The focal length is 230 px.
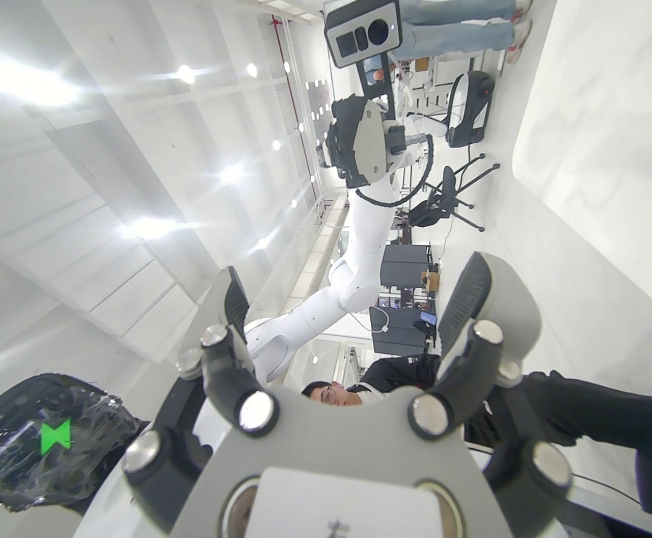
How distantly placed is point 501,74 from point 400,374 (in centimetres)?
262.4

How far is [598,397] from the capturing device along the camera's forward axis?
552 mm

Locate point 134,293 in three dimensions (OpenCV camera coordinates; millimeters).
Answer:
(-2809, 558, 3014)

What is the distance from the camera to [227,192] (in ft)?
14.051

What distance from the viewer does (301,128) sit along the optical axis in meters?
6.024

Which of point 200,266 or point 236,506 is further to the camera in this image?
point 200,266

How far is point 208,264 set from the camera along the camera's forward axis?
13.234ft

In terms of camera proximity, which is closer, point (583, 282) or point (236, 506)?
point (236, 506)

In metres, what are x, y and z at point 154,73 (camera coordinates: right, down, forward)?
(-2.717, -2.539, 3.225)

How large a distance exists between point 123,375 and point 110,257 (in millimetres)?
1533

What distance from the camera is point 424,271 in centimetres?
486.2

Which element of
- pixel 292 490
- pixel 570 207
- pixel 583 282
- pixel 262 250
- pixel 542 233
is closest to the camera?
pixel 292 490

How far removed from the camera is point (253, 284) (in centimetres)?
485.2

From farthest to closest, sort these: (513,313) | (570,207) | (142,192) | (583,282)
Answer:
1. (142,192)
2. (583,282)
3. (570,207)
4. (513,313)

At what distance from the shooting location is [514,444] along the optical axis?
6.3cm

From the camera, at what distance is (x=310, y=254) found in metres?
6.569

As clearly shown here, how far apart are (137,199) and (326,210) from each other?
15.905ft

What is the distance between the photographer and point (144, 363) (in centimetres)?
315.7

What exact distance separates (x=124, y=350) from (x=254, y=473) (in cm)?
426.0

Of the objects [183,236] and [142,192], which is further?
[183,236]

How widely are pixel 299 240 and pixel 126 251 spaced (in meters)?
3.603

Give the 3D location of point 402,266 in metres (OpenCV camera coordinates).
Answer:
(1.227, 0.326, 4.947)

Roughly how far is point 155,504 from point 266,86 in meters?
6.308
